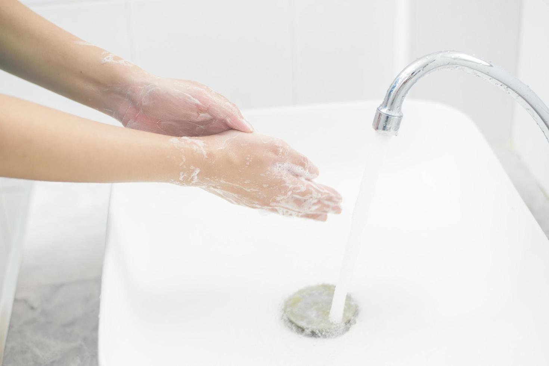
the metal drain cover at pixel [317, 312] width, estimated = 6.5 cm
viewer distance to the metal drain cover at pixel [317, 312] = 77.5 cm
